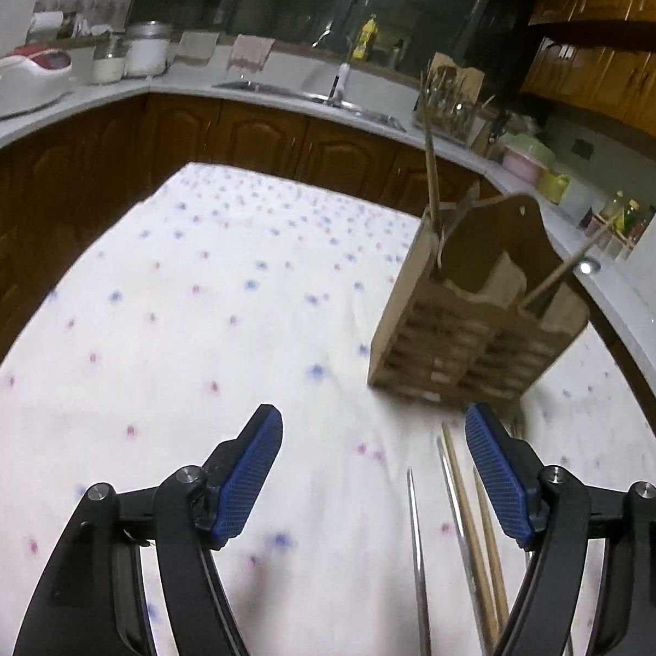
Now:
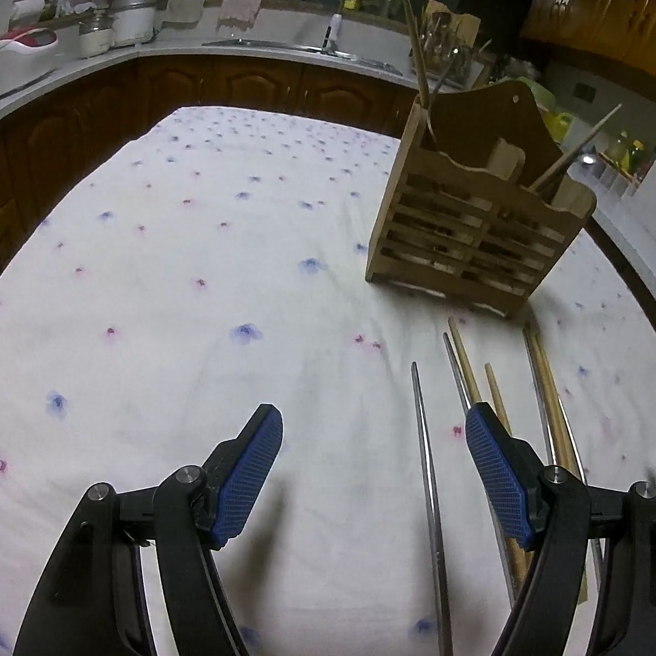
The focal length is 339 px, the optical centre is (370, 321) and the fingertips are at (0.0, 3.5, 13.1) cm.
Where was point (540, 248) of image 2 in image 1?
[531, 360]
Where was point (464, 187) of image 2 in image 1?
[466, 315]
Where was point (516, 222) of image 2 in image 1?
[511, 341]
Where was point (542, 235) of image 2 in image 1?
[534, 350]
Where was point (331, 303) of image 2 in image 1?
[335, 414]
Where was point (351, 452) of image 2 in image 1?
[353, 553]
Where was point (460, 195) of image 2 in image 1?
[461, 321]
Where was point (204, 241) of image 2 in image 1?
[212, 339]
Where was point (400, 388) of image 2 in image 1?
[397, 494]
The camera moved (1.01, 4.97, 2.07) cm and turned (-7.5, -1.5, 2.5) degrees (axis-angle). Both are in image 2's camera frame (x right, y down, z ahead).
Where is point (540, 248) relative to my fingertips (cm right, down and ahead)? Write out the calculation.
Same point in image 1: (531, 360)
Lens distortion: too large to triangulate
Estimated depth ≈ 23.4 cm
Right of the camera ≈ 13.1 cm
Down from the camera ≈ -5.7 cm
Offset = (right, down, depth) - fingertips = (13.1, -5.7, 23.4) - (0.0, 3.5, 13.1) = (13.1, -9.2, 10.3) cm
Between the fingers? no
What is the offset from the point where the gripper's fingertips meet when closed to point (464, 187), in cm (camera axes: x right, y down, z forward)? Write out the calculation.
Same point in image 1: (466, 315)
Lens distortion: too large to triangulate
Estimated depth ≈ 20.3 cm
Right of the camera ≈ 6.1 cm
Down from the camera ≈ -8.7 cm
Offset = (right, down, depth) - fingertips = (6.1, -8.7, 20.3) - (0.0, 3.5, 13.1) = (6.1, -12.2, 7.2) cm
Between the fingers? no
